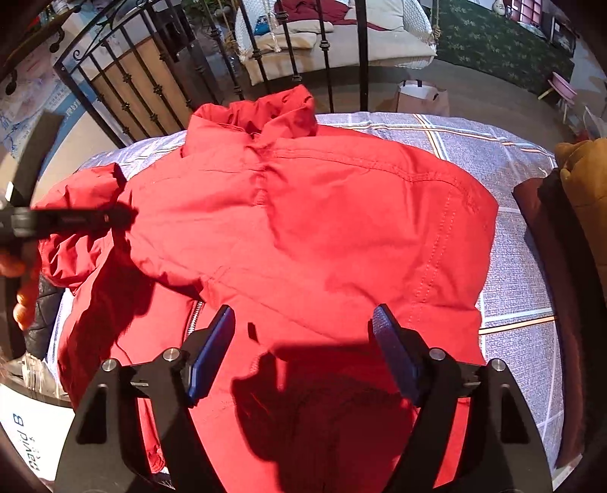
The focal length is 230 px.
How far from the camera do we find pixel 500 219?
0.236m

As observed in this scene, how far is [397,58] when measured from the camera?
0.834m

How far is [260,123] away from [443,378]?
37.2 cm

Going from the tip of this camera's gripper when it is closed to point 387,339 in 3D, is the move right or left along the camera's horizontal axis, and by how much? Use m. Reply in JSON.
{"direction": "right", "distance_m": 0.036}

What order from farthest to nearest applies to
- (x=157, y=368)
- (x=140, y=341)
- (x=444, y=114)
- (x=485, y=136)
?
(x=444, y=114) > (x=485, y=136) > (x=140, y=341) > (x=157, y=368)

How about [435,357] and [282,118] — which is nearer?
[435,357]

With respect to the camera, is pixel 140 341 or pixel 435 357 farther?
pixel 140 341

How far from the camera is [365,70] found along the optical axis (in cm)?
59.1

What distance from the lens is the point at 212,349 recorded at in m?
0.084

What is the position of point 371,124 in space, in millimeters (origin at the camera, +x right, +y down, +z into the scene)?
(116, -211, 356)

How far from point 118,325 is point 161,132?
3.652 feet

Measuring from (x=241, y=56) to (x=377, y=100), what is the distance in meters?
0.799

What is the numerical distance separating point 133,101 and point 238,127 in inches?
36.91

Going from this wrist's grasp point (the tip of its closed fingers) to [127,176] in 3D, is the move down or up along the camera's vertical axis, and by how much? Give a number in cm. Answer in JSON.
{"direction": "up", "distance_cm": 18.8}

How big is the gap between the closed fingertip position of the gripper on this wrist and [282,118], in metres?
0.235

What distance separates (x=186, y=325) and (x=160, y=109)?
1.076m

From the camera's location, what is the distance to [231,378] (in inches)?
7.18

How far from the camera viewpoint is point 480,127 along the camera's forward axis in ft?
1.044

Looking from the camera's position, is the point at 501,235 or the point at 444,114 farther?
the point at 444,114

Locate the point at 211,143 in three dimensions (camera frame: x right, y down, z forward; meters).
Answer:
(-0.139, -0.152, 0.306)

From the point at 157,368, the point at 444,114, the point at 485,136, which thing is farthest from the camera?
the point at 444,114

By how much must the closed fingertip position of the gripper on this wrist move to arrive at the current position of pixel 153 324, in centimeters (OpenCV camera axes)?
(-18.4, 5.9, 9.8)

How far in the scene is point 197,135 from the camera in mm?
316

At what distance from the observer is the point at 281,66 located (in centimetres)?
95.6

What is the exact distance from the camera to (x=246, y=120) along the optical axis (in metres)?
0.328

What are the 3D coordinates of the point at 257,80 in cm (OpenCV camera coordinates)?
(-25.5, -89.6, 101.6)

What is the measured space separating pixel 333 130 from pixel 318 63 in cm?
101.9
